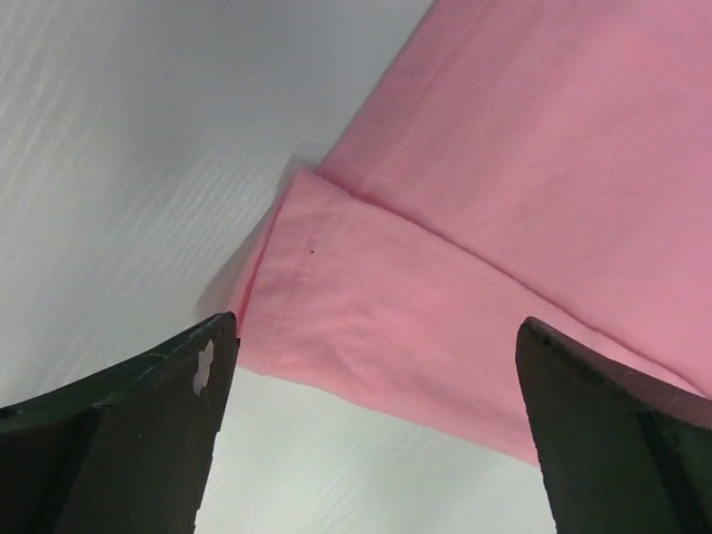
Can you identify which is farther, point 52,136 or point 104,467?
point 52,136

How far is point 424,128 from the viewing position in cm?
19.9

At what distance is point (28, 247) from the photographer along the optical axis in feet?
0.599

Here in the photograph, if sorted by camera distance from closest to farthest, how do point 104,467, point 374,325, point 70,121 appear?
1. point 104,467
2. point 70,121
3. point 374,325

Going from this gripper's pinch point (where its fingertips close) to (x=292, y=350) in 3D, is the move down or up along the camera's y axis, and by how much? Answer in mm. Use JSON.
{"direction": "down", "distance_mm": 21}

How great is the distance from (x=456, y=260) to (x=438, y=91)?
0.261ft

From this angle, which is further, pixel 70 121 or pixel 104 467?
pixel 70 121

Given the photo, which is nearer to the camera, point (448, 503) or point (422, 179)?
point (422, 179)

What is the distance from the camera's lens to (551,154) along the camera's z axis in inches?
8.63

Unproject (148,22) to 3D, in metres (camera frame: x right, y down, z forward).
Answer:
(-0.069, -0.081, 0.160)

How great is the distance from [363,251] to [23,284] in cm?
13.6

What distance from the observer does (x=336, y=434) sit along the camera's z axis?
26.5 cm

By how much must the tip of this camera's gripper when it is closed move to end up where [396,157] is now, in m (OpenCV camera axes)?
(0.012, -0.065, 0.053)

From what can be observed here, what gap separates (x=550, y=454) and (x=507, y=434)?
0.200m

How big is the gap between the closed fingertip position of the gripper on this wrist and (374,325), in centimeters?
8.9

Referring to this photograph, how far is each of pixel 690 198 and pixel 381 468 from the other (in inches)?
9.14

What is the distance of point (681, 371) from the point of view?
319 millimetres

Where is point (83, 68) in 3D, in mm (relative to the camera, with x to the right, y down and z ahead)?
(-90, -66, 161)

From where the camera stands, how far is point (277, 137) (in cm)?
18.7

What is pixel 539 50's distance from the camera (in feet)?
0.643

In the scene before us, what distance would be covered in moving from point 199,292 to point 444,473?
7.79 inches

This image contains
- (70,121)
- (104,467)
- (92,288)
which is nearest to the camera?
(104,467)

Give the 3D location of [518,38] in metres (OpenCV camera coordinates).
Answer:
(0.066, -0.093, 0.191)

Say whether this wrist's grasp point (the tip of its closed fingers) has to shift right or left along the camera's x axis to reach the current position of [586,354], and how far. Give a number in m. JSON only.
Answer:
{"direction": "right", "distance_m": 0.048}

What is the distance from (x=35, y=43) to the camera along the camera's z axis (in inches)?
6.12

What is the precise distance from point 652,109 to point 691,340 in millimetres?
171

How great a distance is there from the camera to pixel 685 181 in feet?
0.809
